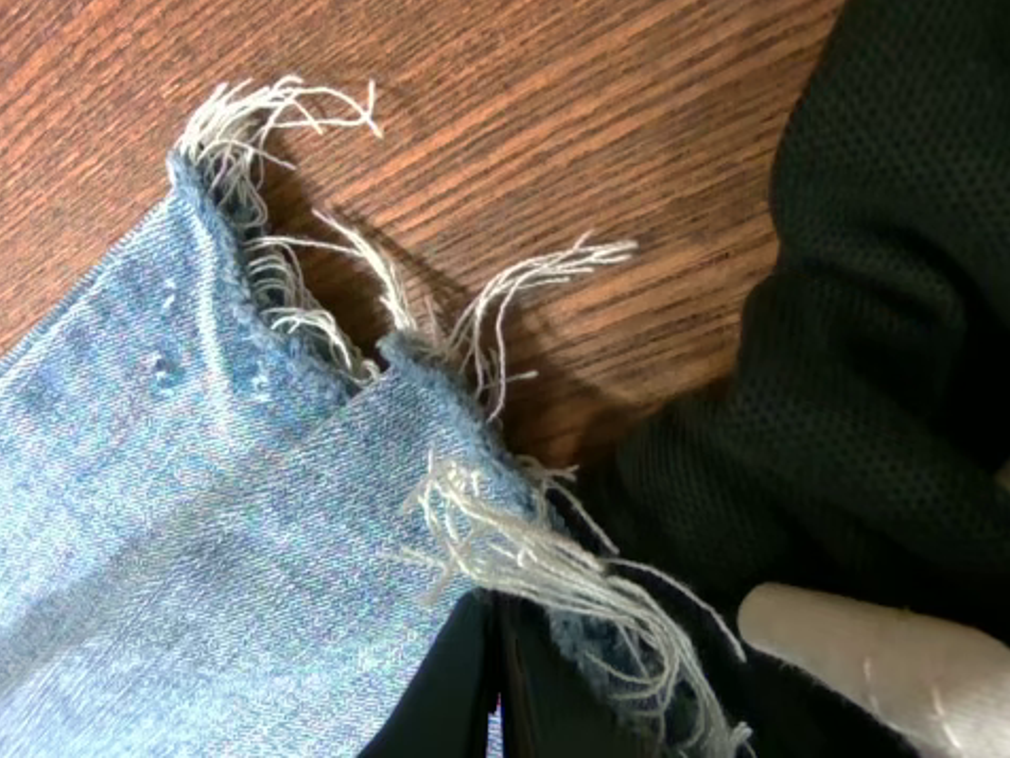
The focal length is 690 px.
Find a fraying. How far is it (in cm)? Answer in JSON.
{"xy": [508, 553], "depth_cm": 8.6}
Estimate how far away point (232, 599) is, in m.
0.109
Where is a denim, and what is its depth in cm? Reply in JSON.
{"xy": [126, 587], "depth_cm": 11.9}
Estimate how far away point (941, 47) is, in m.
0.062
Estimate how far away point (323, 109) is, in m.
0.095
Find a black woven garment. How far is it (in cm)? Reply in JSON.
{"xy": [979, 170], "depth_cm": 6.1}
